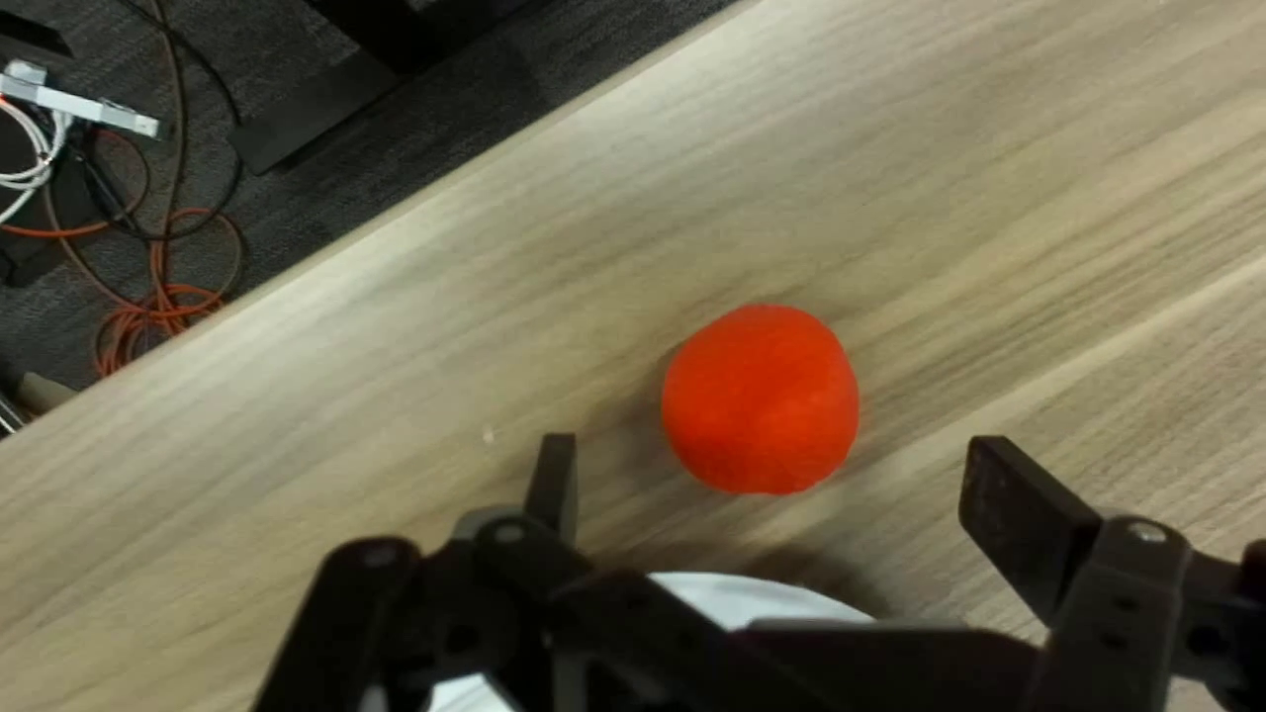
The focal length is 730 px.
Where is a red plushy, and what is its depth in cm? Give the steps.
Location: (762, 400)
Opposite edges: (661, 399), (859, 399)
Size in pixels = 859 - 661 = 198 px
Real size ≈ 4.3 cm
Distance from the camera = focal length * real size / size in pixels = 730 * 4.3 / 198 = 15.9 cm
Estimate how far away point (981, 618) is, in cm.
21.2
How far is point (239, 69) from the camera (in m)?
1.125
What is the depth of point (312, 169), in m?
1.164
